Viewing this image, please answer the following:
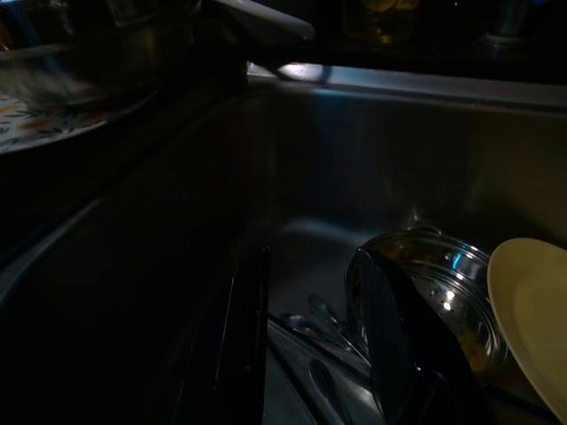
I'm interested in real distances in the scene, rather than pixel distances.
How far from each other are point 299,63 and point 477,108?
18.2 cm

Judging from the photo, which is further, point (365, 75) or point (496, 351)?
point (365, 75)

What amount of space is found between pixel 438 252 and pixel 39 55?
1.205 feet

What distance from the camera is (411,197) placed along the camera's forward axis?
401 millimetres

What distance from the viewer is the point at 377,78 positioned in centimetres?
35.6

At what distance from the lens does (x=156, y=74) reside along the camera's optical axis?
23.9 centimetres

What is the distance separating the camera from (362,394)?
31.5cm

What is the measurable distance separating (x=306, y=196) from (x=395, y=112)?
0.14 metres

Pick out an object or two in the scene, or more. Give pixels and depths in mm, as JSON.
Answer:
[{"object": "pot", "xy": [447, 283], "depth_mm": 361}, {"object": "cutlery", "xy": [310, 323], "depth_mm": 368}]

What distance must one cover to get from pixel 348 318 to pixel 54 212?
275 millimetres

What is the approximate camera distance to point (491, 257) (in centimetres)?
31.2

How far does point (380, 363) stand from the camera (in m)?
0.08

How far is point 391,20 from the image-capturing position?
1.222ft

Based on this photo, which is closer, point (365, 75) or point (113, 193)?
point (113, 193)

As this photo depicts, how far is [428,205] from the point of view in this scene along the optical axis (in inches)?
15.83

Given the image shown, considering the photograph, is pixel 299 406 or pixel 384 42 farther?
pixel 384 42

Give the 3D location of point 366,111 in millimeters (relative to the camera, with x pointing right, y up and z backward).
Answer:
(88, 95, -361)

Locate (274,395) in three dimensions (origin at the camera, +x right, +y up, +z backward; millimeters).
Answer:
(-6, -172, -314)
